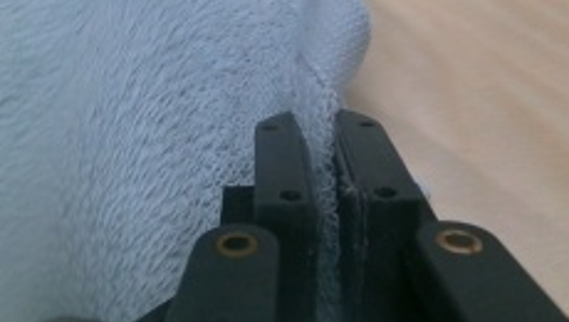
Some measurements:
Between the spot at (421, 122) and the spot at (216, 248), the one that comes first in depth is the spot at (216, 248).
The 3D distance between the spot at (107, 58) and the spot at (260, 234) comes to 8.0 cm.
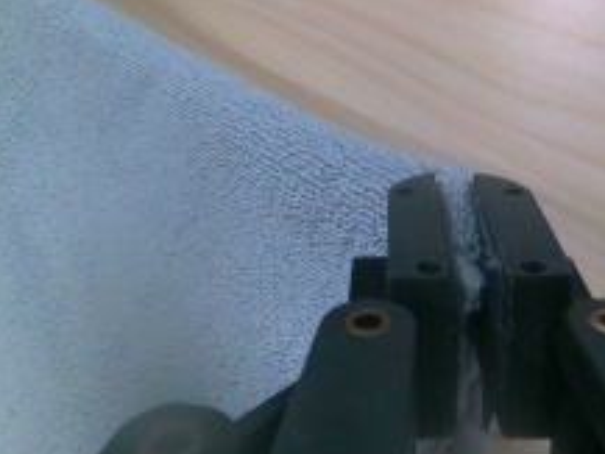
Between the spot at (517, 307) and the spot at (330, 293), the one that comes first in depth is the spot at (517, 307).
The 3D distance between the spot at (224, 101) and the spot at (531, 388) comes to 16.7 cm.
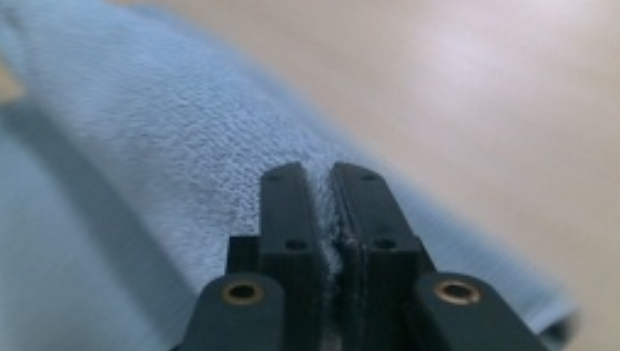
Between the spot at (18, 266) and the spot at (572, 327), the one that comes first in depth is the spot at (572, 327).
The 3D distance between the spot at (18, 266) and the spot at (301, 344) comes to 24.2 cm.
